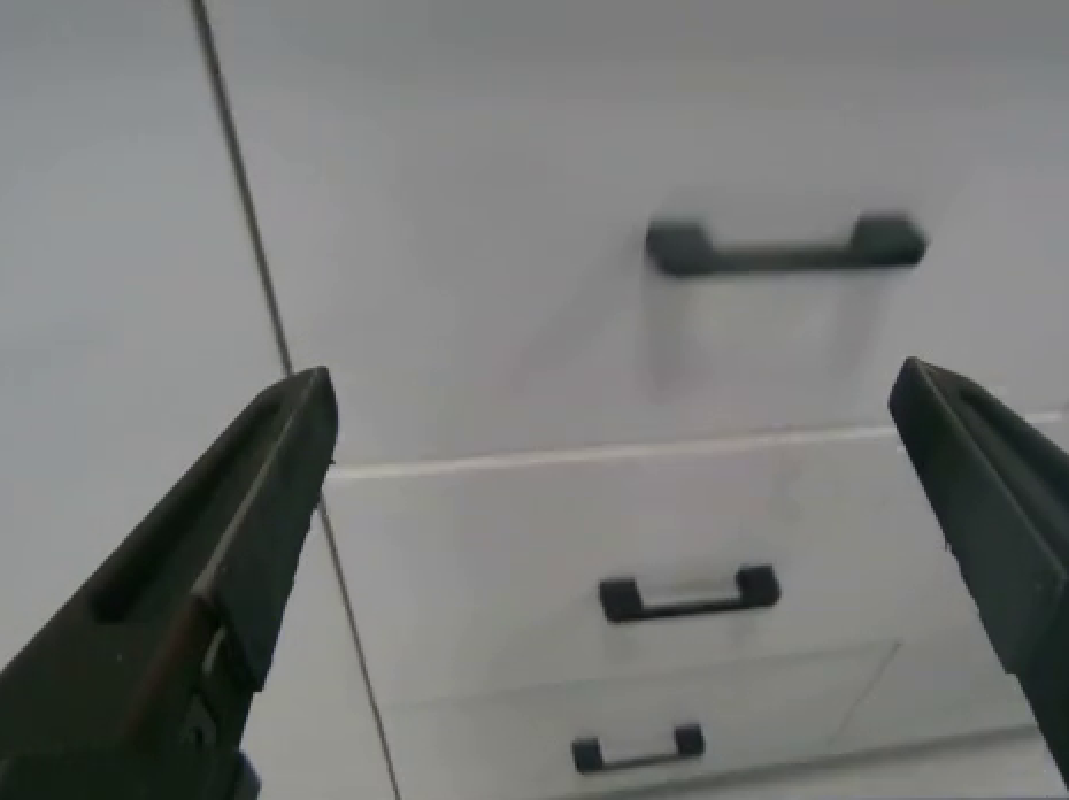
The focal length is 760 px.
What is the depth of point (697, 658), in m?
0.54
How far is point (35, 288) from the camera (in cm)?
26.8
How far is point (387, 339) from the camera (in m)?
0.31
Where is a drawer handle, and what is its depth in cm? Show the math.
Location: (883, 244)
Endpoints: (647, 250), (925, 241)
Span in pixels = sqrt((925 - 647)**2 + (250 - 241)**2) = 278 px
Real span ~ 11.5 cm
Depth = focal length * real span / span in pixels = 760 * 11.5 / 278 = 31.4 cm
